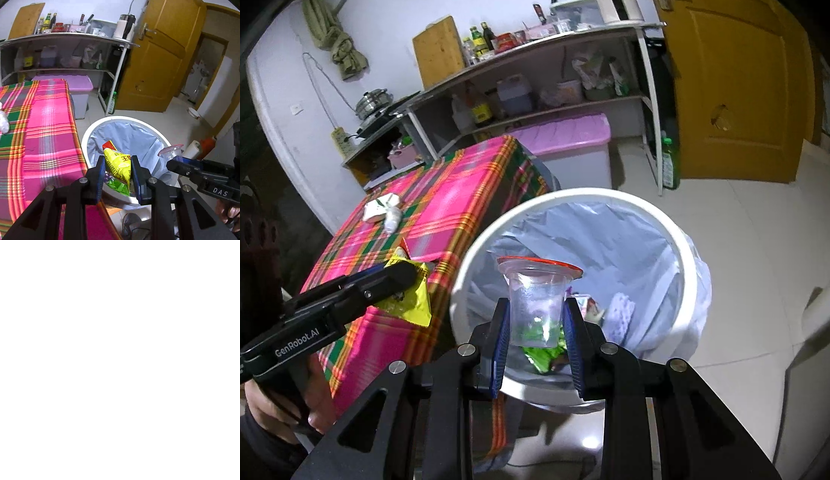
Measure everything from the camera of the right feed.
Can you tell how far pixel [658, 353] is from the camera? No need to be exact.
13 cm

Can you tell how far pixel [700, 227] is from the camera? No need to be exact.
73 cm

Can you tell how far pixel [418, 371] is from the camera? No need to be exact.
7 cm

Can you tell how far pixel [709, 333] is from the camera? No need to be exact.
48 cm

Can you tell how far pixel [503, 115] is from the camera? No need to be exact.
112 cm

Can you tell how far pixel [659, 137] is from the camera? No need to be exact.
72 cm

